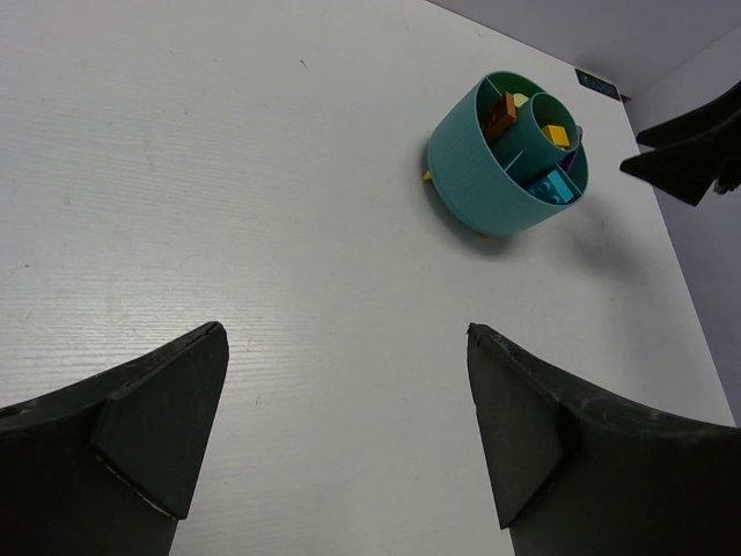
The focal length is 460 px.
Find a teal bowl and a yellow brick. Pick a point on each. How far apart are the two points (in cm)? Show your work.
Teal bowl: pixel (479, 185), depth ≈ 41.9 cm
Yellow brick: pixel (557, 136), depth ≈ 42.0 cm
Gap across the image ≈ 8.7 cm
Depth gap = 42.0 - 41.9 = 0.1 cm
Total distance = sqrt(gap across the image^2 + depth gap^2) = sqrt(8.7^2 + 0.1^2) = 8.7 cm
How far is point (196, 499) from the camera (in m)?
0.29
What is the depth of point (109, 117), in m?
0.34
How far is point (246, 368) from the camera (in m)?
0.33
